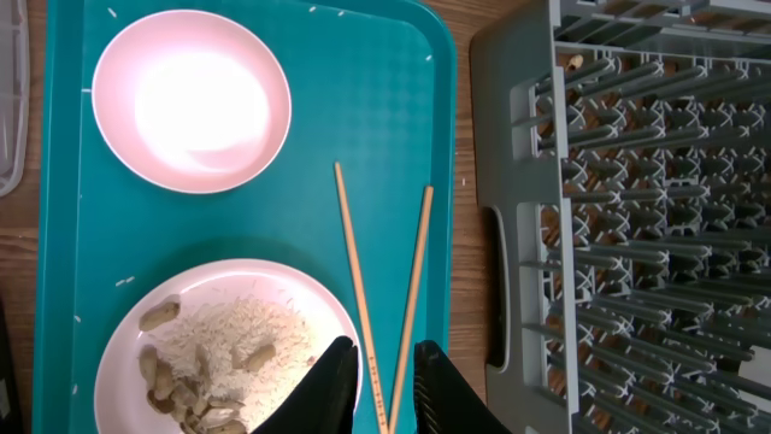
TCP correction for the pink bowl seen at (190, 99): 0.144 m to the left; 0.024 m up.
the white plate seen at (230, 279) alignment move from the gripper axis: 0.120 m to the left; 0.103 m down.
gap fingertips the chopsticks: 0.241 m.
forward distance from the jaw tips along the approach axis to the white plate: 0.178 m.
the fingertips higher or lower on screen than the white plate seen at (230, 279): Lower.
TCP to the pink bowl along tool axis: 0.224 m.
